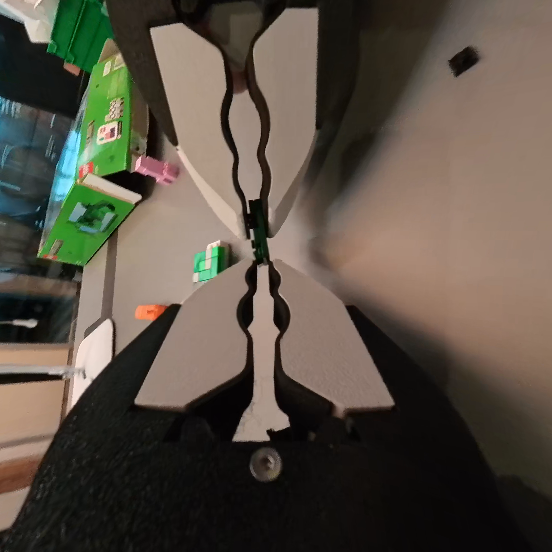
depth separation the point at (x=327, y=21) to the point at (x=20, y=41):
92.8 cm.
the point at (x=189, y=167) / the point at (x=407, y=344) distance:
12.5 cm.
depth excess of the point at (x=158, y=283) over the point at (x=195, y=149):
16.8 cm.
measured depth of the point at (x=51, y=149):
288.4 cm.
